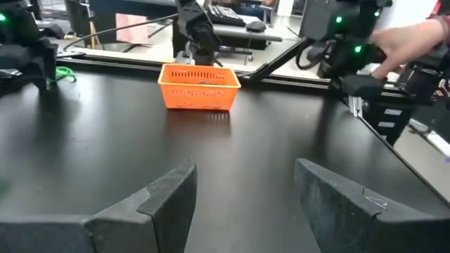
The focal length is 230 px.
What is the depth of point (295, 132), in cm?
41.5
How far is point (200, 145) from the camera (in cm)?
35.3
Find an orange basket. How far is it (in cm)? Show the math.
Pixel: (199, 87)
Endpoints: (159, 85), (239, 88)
Size in the image = √((239 - 159)² + (88 - 85)²) = 80 px
Actual size ≈ 14.3 cm
Distance from the camera = focal length · actual size / size in the image = 230 · 14.3 / 80 = 41.1 cm
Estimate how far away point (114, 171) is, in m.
0.290
